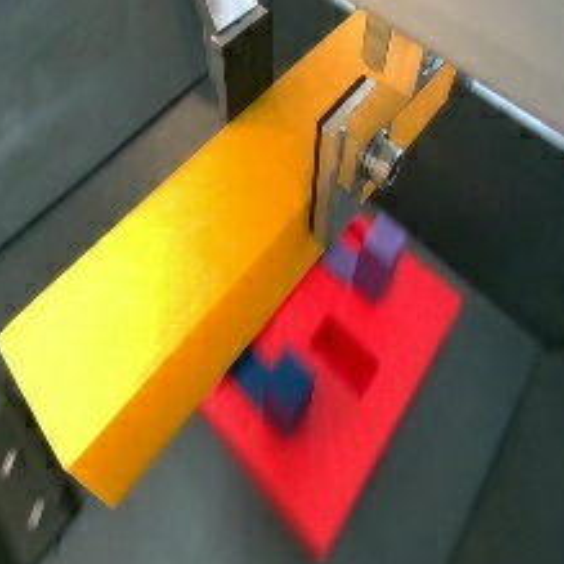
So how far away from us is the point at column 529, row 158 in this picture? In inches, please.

The distance from the camera to the point at column 529, row 158 is 14.1 inches.

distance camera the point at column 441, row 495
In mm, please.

From the lens, the point at column 441, row 495 is about 387 millimeters away.

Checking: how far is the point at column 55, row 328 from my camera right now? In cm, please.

Relative to the camera, the point at column 55, row 328 sits at a depth of 11.6 centimeters.

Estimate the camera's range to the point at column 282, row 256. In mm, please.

The point at column 282, row 256 is at a depth of 143 millimeters.

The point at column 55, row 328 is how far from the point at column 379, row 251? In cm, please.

The distance from the point at column 379, row 251 to the point at column 55, row 328 is 29.3 centimeters.

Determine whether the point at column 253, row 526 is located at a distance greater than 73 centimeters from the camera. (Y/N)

N

